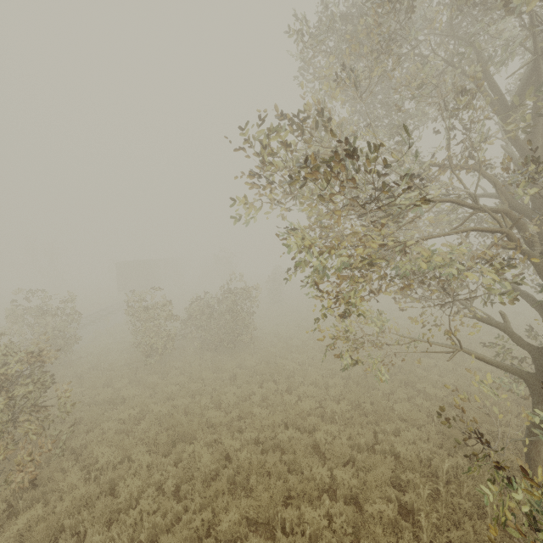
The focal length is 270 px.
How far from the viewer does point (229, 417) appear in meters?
9.23

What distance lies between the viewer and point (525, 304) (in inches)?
979

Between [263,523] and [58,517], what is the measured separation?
185 inches

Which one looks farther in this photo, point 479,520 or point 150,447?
point 150,447

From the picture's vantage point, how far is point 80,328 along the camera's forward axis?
69.1 feet

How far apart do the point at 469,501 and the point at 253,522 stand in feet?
16.4

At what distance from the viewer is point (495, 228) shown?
16.3 feet

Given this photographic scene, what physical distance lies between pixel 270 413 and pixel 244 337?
19.1 feet

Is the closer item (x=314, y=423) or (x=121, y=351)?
(x=314, y=423)

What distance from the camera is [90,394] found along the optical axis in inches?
440

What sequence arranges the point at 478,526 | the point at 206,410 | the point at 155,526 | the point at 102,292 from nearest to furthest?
1. the point at 478,526
2. the point at 155,526
3. the point at 206,410
4. the point at 102,292

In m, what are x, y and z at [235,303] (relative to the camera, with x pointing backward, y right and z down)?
(-16.02, -2.13, 1.88)

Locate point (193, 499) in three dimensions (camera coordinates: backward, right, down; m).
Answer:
(-6.83, -1.97, 5.73)

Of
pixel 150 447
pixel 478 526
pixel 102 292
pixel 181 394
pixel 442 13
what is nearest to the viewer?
pixel 478 526

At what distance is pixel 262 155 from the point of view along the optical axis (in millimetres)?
4441

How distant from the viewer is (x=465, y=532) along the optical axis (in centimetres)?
530

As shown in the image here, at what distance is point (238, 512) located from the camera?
604 cm

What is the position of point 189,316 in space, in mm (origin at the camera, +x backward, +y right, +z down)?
(-17250, -5202, 2884)

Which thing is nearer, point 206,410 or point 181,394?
point 206,410

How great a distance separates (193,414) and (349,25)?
12.4 meters

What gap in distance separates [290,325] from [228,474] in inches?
516

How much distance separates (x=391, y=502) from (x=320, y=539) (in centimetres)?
208
